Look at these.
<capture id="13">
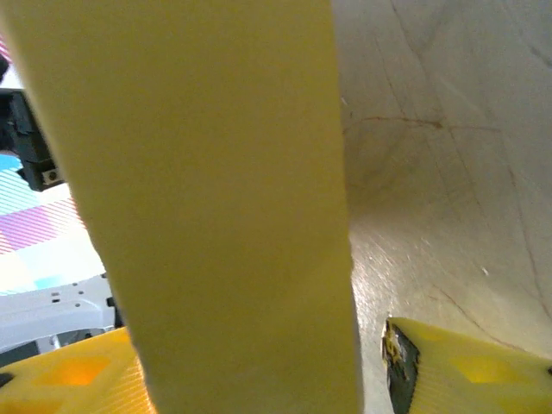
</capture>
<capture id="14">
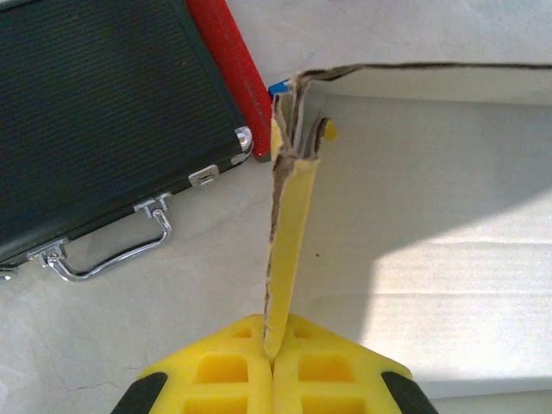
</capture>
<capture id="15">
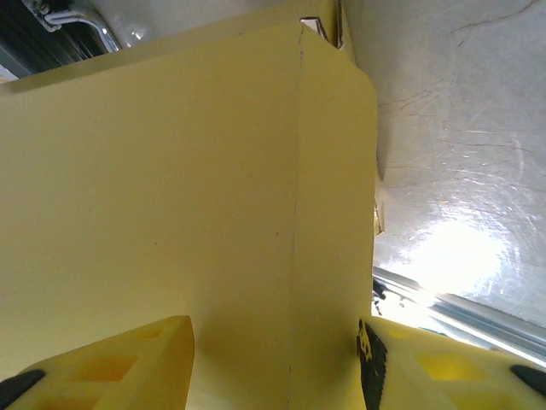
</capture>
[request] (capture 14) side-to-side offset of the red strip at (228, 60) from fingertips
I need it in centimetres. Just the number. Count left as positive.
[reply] 4.0
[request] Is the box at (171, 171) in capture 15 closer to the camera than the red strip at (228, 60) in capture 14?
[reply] yes
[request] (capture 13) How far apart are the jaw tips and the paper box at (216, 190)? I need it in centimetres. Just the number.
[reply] 5.7
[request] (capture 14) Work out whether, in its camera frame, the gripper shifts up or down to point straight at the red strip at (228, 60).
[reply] up
